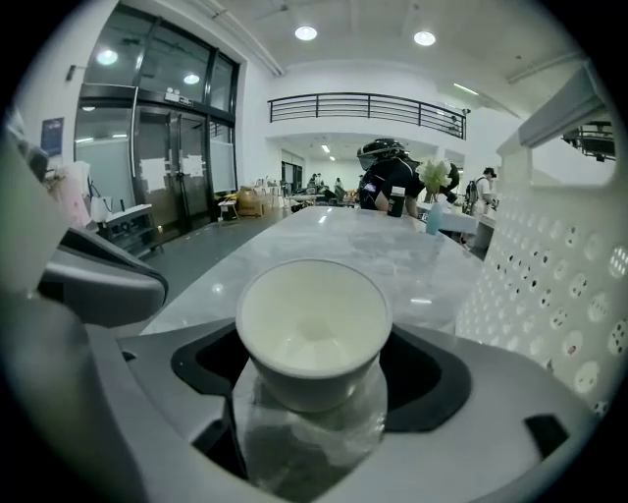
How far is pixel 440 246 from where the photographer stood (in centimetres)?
39.1

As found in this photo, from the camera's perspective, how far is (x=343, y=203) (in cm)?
350.3

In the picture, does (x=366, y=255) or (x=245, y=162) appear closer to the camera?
(x=366, y=255)

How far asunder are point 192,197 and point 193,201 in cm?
8.7

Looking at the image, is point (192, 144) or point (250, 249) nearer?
point (250, 249)

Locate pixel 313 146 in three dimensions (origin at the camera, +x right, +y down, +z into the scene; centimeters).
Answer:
(-2.5, -396.2, 505.0)

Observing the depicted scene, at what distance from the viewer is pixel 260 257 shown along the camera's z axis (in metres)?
0.30

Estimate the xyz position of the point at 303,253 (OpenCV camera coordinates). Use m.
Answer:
(-0.023, 0.009, 0.320)

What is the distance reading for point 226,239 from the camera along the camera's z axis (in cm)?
232.9

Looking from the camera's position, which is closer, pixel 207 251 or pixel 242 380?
pixel 242 380

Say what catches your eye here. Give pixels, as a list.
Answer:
- white cup (315, 329)

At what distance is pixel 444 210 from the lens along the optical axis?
113.0 cm

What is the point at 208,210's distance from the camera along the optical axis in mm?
3002

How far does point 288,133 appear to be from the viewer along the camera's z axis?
12.756ft

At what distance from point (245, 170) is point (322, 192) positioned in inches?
102.64

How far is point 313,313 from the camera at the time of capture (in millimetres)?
103

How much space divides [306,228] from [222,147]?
13.891ft

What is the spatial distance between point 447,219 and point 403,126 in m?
3.82
